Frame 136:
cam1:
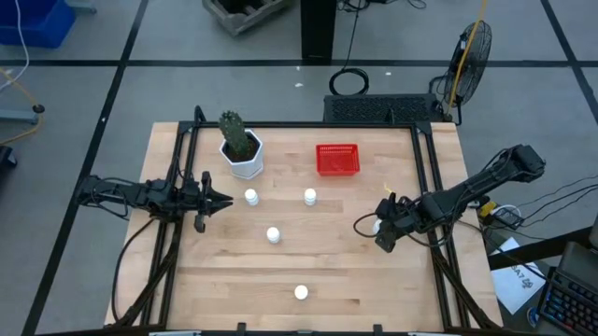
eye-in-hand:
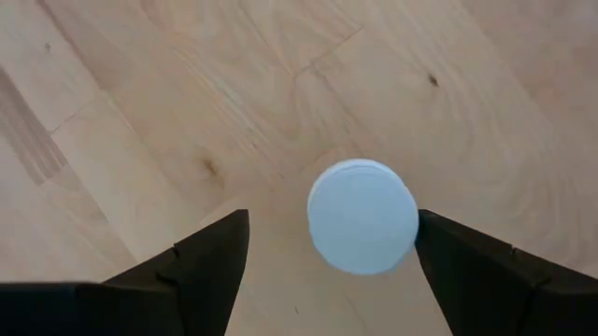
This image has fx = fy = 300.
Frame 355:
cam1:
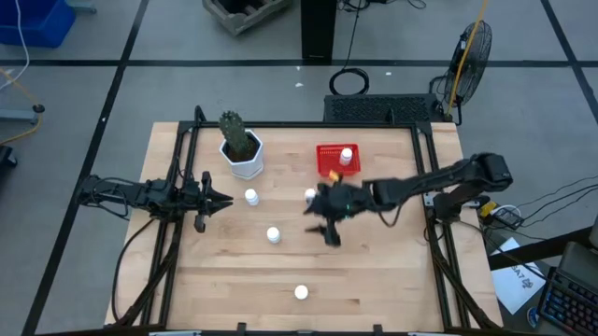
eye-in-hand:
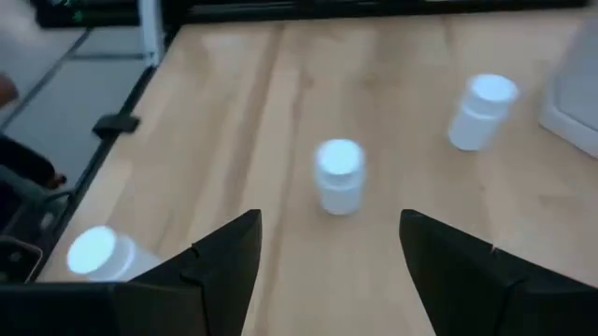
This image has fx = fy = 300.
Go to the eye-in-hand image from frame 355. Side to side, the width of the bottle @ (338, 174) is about 42 mm.
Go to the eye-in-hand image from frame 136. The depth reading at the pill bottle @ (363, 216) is 97 mm.
